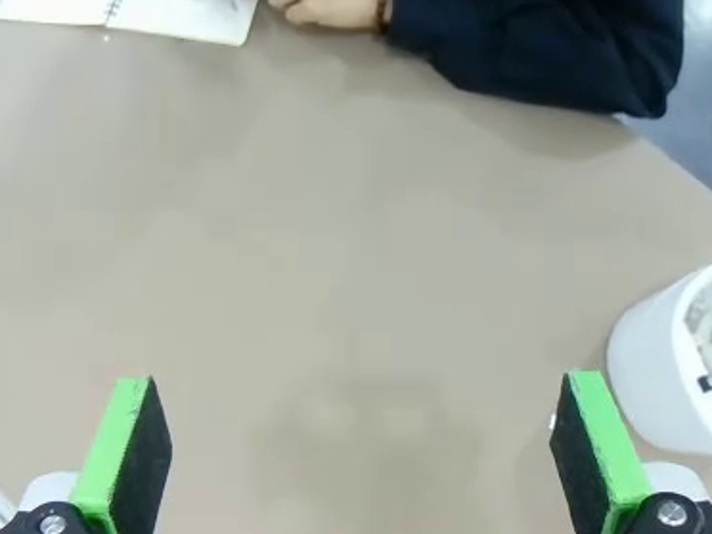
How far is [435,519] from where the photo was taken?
1.682 ft

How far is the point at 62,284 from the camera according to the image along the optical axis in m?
0.56

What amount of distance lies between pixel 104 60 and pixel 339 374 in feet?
1.18

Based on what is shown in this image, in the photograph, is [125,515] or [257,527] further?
[257,527]

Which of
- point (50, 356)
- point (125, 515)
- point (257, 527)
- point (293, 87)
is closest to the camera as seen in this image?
point (125, 515)

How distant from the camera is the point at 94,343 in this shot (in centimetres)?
55.0

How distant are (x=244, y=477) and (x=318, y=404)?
0.08 m

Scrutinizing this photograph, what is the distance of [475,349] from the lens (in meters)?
0.54

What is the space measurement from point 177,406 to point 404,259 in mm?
218

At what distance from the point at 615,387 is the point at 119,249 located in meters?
0.42

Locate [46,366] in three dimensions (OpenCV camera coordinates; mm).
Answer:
(-261, 86, 546)

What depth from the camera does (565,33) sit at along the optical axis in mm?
518

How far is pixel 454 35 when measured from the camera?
546 mm

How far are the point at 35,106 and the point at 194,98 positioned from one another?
0.16 m

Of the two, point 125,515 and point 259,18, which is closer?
point 125,515

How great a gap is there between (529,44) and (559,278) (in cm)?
19.3

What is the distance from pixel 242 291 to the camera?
1.823 feet

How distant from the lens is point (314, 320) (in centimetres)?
54.9

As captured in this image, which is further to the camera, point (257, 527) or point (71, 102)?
point (71, 102)

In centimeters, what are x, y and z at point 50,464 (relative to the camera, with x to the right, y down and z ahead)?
(-25.5, 16.5, 52.8)

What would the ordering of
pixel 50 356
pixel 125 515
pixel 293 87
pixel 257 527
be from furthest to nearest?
1. pixel 293 87
2. pixel 50 356
3. pixel 257 527
4. pixel 125 515

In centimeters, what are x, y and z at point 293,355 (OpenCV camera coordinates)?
(-4.9, 6.9, 54.4)

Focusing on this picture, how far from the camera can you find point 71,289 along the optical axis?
56.0 cm
